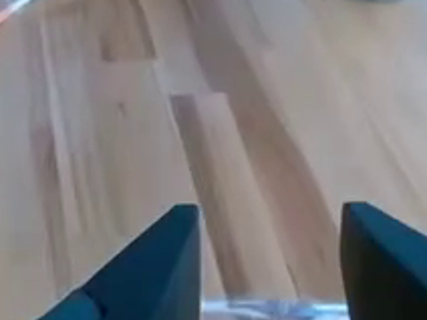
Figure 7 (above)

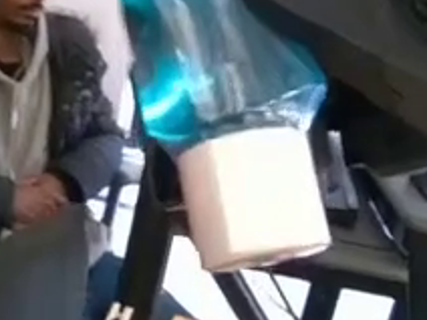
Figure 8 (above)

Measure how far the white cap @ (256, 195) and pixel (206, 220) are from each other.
~0.9 centimetres

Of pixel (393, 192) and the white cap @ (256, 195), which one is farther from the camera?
Pixel (393, 192)

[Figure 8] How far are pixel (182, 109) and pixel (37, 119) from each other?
~140.9 centimetres

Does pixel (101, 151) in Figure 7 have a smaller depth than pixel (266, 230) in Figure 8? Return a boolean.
False

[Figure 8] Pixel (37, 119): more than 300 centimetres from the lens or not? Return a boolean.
False

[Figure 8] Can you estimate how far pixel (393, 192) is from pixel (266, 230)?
~96.6 centimetres

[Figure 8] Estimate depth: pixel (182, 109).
~10.6 centimetres

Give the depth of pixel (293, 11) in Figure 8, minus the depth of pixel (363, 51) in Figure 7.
-45.7 centimetres

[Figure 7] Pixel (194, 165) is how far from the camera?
~45.5 centimetres

